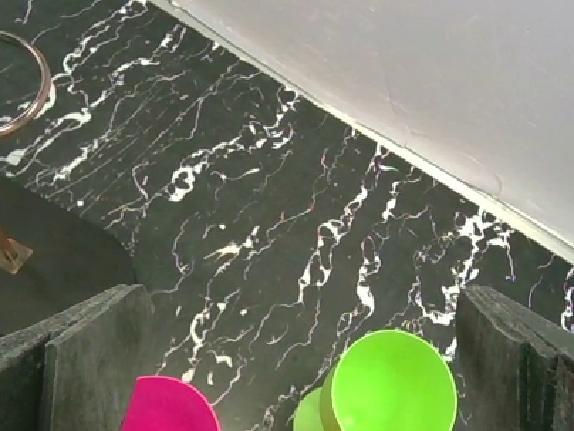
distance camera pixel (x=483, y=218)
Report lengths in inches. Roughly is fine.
24
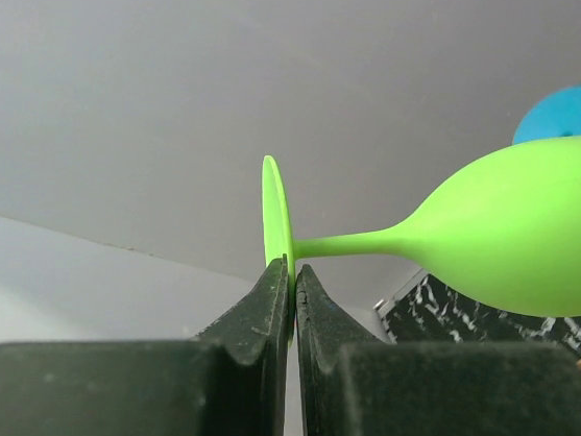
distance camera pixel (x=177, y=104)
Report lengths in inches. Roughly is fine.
21
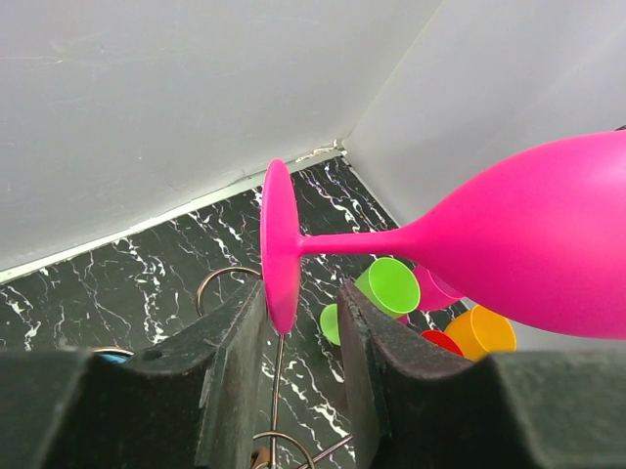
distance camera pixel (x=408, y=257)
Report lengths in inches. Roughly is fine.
6
